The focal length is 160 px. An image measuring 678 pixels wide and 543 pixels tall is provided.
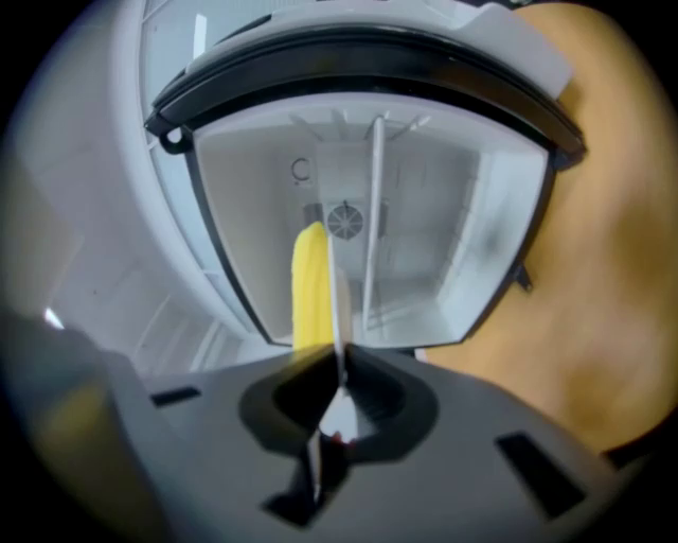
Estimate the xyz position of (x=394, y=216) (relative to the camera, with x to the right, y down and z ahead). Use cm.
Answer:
(11.8, -11.5, 33.6)

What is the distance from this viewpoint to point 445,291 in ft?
1.097

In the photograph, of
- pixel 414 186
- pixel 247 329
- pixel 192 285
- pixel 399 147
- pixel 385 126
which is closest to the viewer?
pixel 385 126

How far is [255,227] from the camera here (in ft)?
0.769

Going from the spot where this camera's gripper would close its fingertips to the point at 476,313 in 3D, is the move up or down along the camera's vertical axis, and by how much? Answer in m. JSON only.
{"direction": "down", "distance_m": 0.029}

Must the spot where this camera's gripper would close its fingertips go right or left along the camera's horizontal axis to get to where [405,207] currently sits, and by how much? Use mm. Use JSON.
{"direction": "right", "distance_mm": 146}

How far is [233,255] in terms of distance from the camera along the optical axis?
0.620 feet

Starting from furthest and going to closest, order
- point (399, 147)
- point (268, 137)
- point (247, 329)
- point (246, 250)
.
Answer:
1. point (247, 329)
2. point (399, 147)
3. point (246, 250)
4. point (268, 137)

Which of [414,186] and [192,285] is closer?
[414,186]

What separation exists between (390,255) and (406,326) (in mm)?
177

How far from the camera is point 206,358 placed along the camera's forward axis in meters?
1.459

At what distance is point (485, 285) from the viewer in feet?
0.710

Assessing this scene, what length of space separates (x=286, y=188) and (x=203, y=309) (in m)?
2.221

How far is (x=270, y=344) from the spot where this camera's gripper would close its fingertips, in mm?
287

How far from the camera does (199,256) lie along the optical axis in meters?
1.105

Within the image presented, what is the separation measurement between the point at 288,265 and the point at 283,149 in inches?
9.99

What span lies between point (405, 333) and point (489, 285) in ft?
0.613

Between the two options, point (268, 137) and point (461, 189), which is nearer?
point (268, 137)

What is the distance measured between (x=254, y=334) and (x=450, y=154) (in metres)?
2.470

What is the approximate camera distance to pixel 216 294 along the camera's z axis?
1.411m

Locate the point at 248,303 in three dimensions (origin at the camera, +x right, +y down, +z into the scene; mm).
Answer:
(-154, 58, 240)

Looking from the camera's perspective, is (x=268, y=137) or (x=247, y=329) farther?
(x=247, y=329)

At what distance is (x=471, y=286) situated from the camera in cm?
25.0

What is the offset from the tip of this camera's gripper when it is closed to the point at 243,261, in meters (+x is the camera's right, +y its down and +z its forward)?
(-0.135, -0.063, 0.104)

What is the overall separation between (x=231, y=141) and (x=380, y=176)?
0.168m

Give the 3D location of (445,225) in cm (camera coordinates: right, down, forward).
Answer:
(24.6, -10.2, 33.2)

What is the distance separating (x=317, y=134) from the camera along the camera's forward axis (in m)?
0.187
